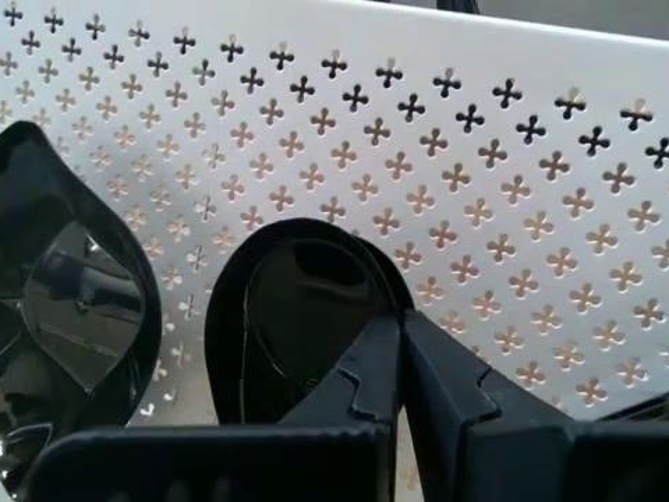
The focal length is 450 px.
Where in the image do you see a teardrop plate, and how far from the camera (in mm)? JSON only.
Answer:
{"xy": [303, 314], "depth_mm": 124}

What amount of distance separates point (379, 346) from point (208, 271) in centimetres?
7.9

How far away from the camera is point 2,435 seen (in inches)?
5.63

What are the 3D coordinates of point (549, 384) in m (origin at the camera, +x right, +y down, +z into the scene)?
(0.059, 0.036, 0.119)

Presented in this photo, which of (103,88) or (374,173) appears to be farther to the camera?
(103,88)

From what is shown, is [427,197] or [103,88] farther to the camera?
[103,88]

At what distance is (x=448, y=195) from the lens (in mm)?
122

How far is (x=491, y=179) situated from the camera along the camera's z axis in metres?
0.12

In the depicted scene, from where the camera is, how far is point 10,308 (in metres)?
0.14

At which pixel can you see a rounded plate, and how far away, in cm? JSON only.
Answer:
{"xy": [38, 299], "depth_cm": 13.6}

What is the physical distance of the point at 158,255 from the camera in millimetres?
148

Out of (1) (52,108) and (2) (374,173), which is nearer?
(2) (374,173)

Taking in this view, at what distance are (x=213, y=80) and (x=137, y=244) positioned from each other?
5.4 centimetres

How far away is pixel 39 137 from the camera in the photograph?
0.424 feet

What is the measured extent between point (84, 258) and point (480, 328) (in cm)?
11.3

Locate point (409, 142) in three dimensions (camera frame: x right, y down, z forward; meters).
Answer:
(0.021, -0.030, 0.123)

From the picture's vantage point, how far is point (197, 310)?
0.477ft

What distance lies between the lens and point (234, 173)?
0.14 meters

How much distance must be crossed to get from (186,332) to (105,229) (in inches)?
1.61
